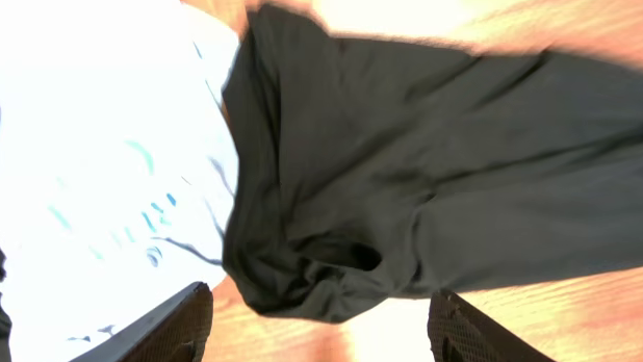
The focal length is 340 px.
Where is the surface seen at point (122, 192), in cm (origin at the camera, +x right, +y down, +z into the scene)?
(-19.3, 1.2, 32.6)

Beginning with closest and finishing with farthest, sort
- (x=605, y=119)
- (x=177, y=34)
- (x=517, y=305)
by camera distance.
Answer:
(x=177, y=34)
(x=605, y=119)
(x=517, y=305)

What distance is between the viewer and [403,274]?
0.376 metres

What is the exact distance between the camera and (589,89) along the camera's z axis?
328mm

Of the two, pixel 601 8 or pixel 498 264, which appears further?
pixel 498 264

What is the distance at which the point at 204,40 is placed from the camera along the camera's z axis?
0.305 m

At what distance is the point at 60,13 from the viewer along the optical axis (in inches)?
11.15

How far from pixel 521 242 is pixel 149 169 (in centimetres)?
39.7

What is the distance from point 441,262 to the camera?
0.374 meters

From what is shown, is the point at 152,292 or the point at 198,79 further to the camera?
the point at 152,292

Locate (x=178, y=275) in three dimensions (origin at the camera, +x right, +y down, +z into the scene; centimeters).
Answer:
(-14.9, 9.8, 35.1)

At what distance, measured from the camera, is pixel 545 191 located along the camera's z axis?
1.166 ft

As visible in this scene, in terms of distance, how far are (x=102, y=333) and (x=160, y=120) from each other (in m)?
0.248

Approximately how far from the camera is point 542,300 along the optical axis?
0.389m

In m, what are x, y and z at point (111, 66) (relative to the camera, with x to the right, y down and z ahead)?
(-0.185, -0.102, 0.297)

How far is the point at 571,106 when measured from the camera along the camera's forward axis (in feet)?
1.088

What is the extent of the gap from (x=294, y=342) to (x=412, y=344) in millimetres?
140

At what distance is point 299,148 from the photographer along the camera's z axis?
33.7cm

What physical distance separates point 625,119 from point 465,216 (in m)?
0.184

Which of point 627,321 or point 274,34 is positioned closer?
point 274,34

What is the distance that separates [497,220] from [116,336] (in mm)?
377

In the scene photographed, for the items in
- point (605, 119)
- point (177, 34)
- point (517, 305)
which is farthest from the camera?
point (517, 305)

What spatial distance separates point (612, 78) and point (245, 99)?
359mm
